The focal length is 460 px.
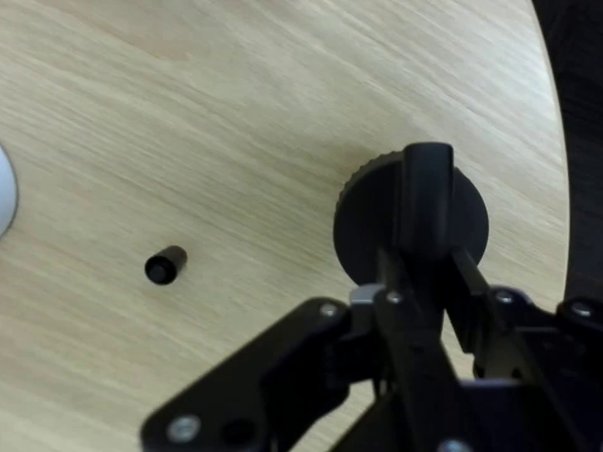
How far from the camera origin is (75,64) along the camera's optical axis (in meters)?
0.26

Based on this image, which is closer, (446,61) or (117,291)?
(446,61)

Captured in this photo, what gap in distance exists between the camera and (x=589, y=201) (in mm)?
983

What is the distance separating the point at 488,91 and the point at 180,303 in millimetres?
220

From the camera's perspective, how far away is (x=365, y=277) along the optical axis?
0.661 ft

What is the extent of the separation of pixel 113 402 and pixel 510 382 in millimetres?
293

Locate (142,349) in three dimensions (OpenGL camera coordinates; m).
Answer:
(-0.101, -0.079, -0.305)

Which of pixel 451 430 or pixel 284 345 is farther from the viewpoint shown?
pixel 284 345

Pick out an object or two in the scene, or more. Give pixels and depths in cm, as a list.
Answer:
- black round lid (365, 220): 19.5 cm
- small black cap (166, 265): 26.0 cm

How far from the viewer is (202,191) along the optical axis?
0.890 feet

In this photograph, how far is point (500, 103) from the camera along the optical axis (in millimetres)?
246

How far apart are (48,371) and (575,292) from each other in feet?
3.60

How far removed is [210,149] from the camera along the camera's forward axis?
0.26 metres

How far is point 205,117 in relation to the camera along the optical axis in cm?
25.9

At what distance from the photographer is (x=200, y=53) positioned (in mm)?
249

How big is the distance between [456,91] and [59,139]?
22.1 centimetres

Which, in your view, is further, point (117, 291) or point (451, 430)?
point (117, 291)

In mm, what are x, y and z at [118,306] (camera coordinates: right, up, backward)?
(-113, -50, -297)
